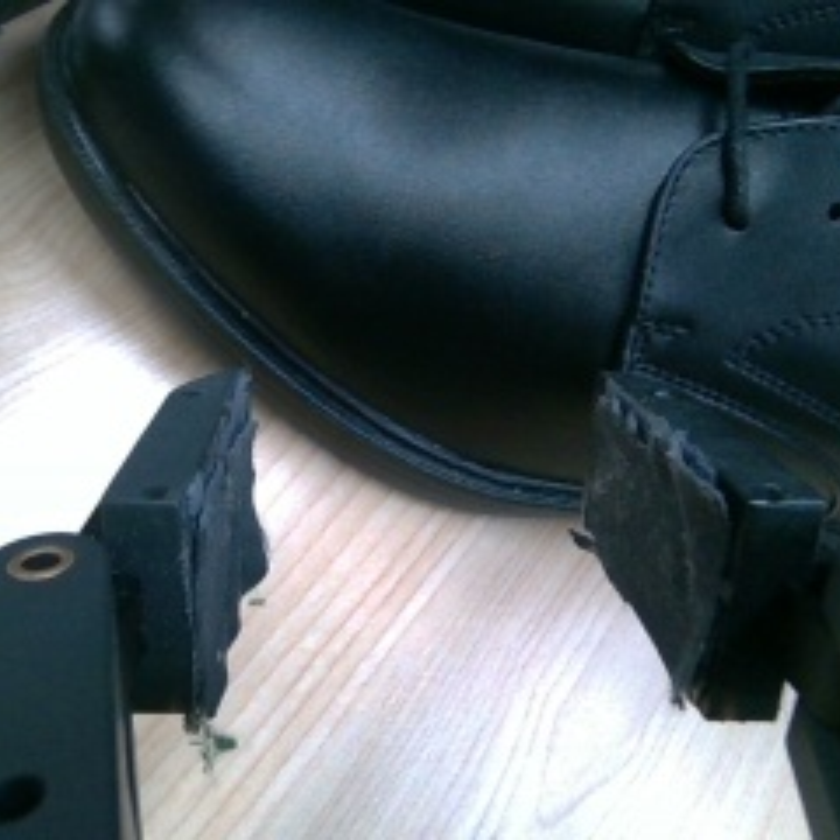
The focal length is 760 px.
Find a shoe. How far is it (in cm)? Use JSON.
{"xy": [474, 218], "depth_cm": 15.1}
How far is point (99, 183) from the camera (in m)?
0.169
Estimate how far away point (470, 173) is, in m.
0.151
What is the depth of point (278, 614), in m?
0.165
